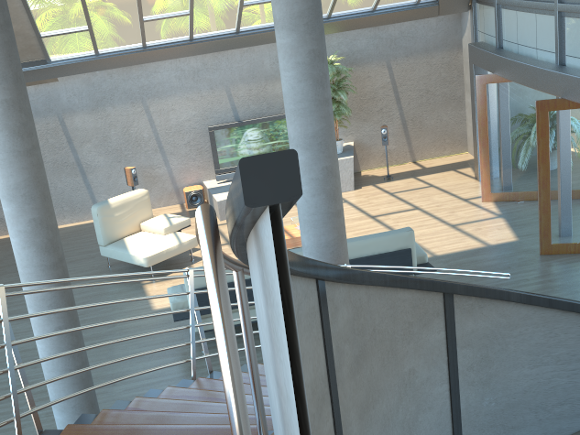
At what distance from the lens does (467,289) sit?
5.56 meters

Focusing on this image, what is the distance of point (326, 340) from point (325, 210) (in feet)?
9.34

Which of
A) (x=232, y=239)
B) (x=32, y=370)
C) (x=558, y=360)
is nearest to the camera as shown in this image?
(x=232, y=239)

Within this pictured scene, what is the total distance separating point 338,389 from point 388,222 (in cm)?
856

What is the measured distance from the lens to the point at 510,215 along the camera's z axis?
39.8 feet

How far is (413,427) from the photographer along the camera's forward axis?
5.23 metres

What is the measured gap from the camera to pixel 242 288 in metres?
2.85

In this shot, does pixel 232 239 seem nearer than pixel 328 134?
Yes

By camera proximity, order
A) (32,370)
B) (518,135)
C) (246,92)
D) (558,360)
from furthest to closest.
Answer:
1. (246,92)
2. (518,135)
3. (32,370)
4. (558,360)

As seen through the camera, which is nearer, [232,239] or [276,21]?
[232,239]

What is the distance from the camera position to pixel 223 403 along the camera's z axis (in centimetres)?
432

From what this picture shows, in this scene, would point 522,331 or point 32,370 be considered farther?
point 32,370

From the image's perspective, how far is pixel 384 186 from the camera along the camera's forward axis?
14.5 metres

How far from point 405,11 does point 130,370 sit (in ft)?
26.4

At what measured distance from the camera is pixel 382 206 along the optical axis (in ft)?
43.9

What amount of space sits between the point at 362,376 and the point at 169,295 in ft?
4.42

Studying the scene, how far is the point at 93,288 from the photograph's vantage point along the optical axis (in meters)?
11.3

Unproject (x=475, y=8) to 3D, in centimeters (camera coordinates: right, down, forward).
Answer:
(315, -356, 1422)

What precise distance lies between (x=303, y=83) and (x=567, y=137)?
16.1 feet

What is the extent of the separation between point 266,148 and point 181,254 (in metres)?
3.26

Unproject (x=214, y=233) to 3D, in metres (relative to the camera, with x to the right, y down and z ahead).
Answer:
(-0.15, 0.03, 1.58)

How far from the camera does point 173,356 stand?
8.96 meters

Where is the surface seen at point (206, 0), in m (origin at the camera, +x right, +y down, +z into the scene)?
(-1.23, -3.19, 12.03)
